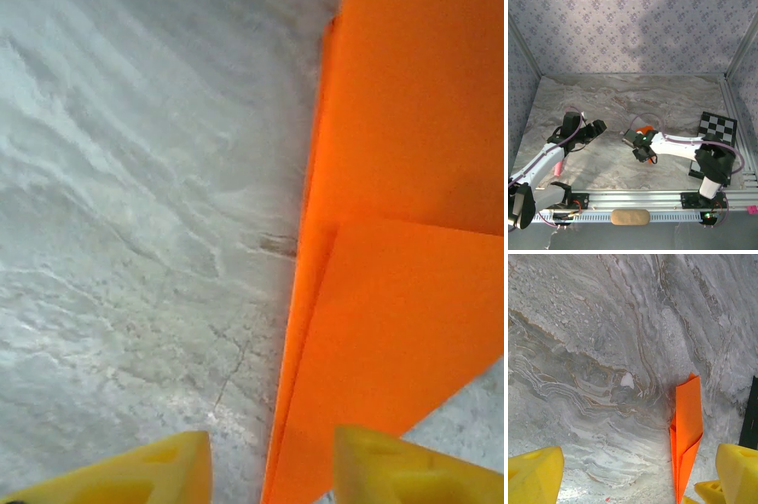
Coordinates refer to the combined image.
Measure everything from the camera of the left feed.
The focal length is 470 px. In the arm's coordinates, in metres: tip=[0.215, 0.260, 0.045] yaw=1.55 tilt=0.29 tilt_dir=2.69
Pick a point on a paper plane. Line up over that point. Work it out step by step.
Paper plane: at (459, 224)
Going straight down, the gripper lands at: (256, 385)
Offset right in the picture: about 0.051 m
Offset up in the picture: about 0.041 m
Picture right, in the arm's axes = (cos(yaw), sin(yaw)) = (cos(1.55), sin(1.55)) = (0.021, 1.000)
Picture up, in the arm's axes = (-sin(yaw), cos(yaw)) = (-1.000, 0.021)
Move = offset right * picture right + offset up * picture up = 0.051 * (0.021, 1.000) + 0.041 * (-1.000, 0.021) = (-0.040, 0.052) m
Goal = tip + move = (0.215, 0.260) + (-0.040, 0.052) = (0.175, 0.312) m
Distance to move = sqrt((-0.040)^2 + 0.052^2) = 0.066 m
Lined up to begin with (within 0.02 m)? 0.066 >= 0.02, so no
